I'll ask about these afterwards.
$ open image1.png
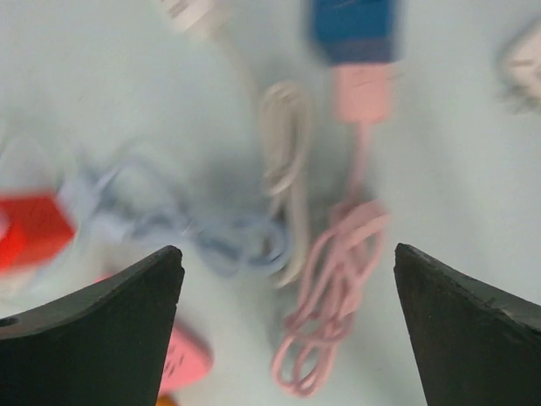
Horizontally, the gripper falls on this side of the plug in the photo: left
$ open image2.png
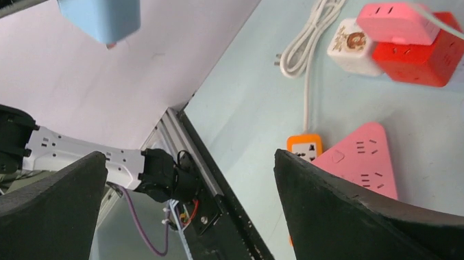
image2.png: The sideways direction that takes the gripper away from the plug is left.
